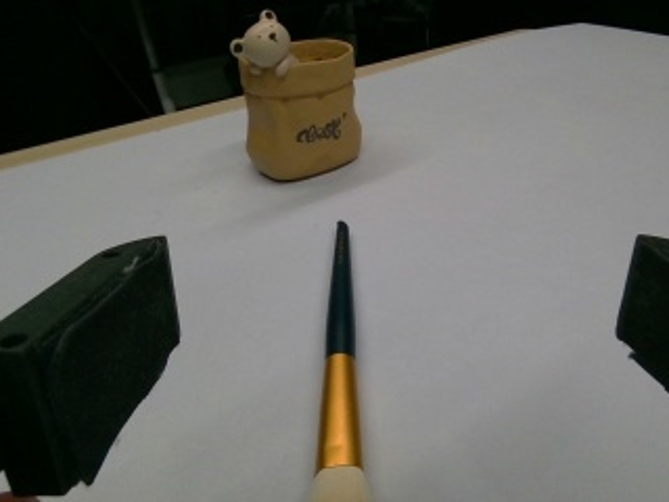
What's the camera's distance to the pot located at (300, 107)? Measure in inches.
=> about 11.5 inches
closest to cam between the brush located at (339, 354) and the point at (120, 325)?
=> the point at (120, 325)
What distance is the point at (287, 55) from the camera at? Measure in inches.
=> about 10.9 inches
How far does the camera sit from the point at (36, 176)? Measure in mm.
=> about 370 millimeters
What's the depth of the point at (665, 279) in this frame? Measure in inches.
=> about 3.1 inches
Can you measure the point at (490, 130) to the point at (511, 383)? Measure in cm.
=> about 24.7 centimeters
